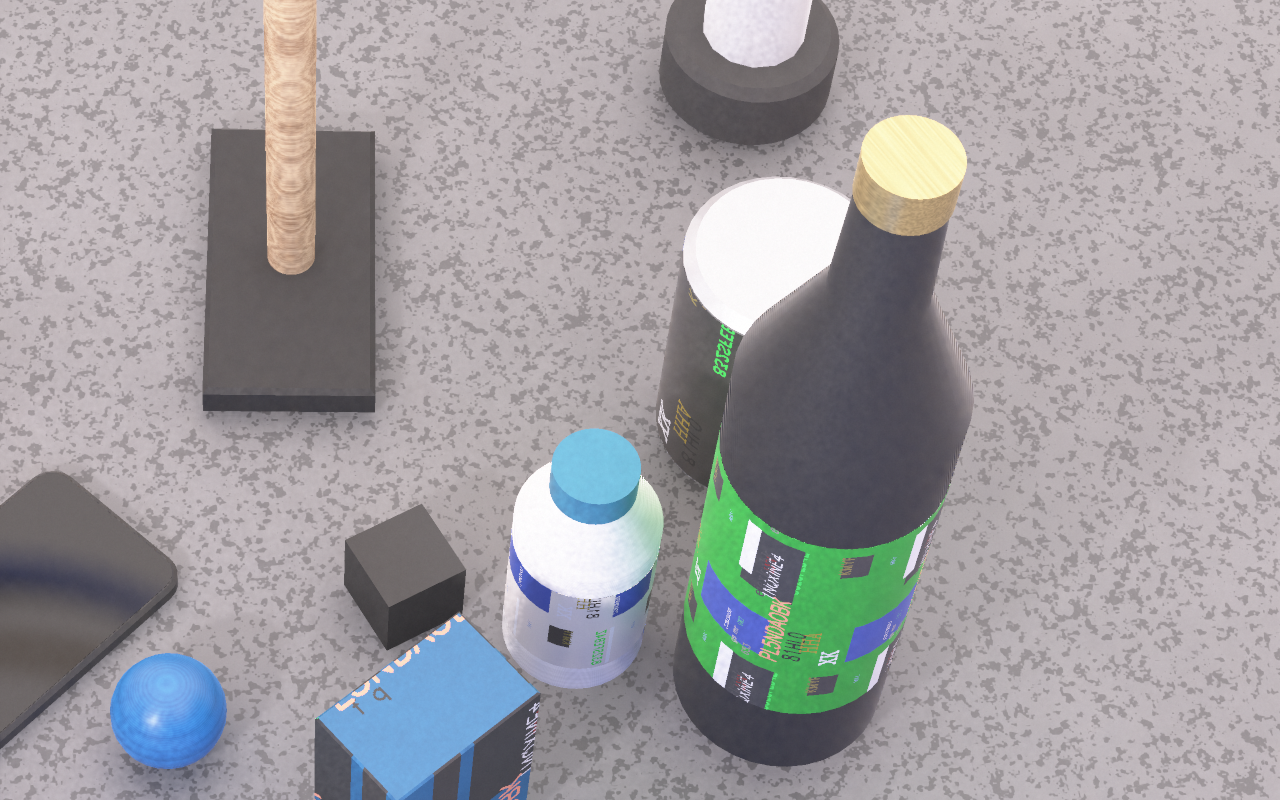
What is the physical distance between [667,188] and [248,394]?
19.8 centimetres

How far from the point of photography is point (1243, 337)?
121.6cm

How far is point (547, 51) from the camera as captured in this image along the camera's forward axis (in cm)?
126.5

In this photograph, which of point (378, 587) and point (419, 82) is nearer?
point (378, 587)

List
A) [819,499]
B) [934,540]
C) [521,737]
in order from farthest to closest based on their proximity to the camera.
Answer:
[934,540]
[521,737]
[819,499]

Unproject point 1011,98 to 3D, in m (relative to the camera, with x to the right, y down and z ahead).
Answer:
(0.154, -0.125, 1.274)

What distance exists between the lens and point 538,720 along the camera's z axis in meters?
1.09

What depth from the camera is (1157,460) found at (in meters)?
1.18

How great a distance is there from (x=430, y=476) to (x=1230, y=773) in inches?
12.26

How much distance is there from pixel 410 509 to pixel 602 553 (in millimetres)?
96

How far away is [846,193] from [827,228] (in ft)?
0.50

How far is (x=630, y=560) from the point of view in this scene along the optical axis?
1041mm

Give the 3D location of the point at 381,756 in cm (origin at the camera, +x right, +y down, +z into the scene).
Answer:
(-8.2, 11.3, 97.5)

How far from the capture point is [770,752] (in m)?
1.08

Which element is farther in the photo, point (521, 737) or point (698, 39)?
point (698, 39)

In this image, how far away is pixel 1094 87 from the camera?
4.205 feet

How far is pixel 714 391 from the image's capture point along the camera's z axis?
1.10 metres

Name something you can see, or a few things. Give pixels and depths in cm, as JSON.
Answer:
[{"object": "ball", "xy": [168, 711], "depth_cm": 104.0}, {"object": "bottle", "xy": [582, 562], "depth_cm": 103.6}]
